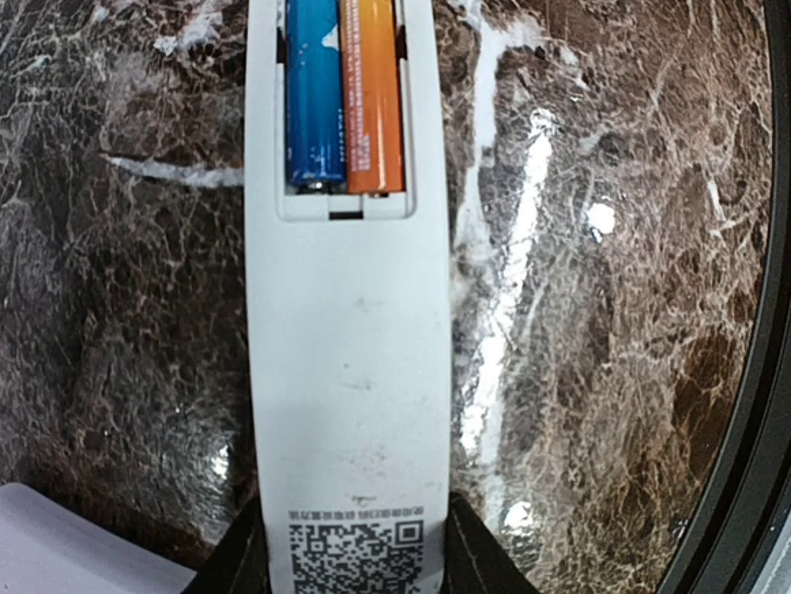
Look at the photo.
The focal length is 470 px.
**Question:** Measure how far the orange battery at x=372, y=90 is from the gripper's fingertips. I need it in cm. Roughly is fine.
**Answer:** About 9 centimeters from the orange battery at x=372, y=90.

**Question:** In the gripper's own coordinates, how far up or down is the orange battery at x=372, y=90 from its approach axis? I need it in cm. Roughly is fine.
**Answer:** It's 8 centimeters up in the gripper's frame.

